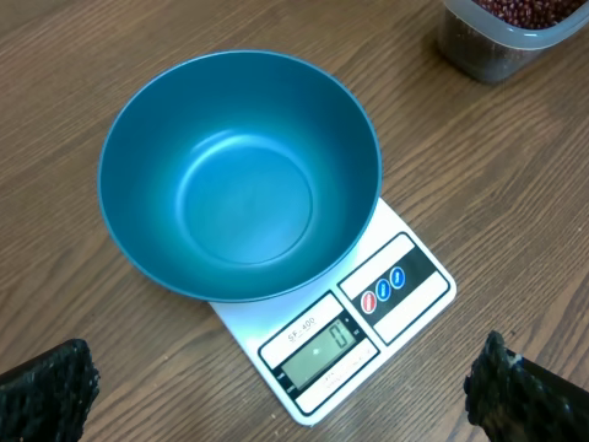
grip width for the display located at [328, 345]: 2.0 centimeters.
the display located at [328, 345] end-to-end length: 5.1 centimeters.
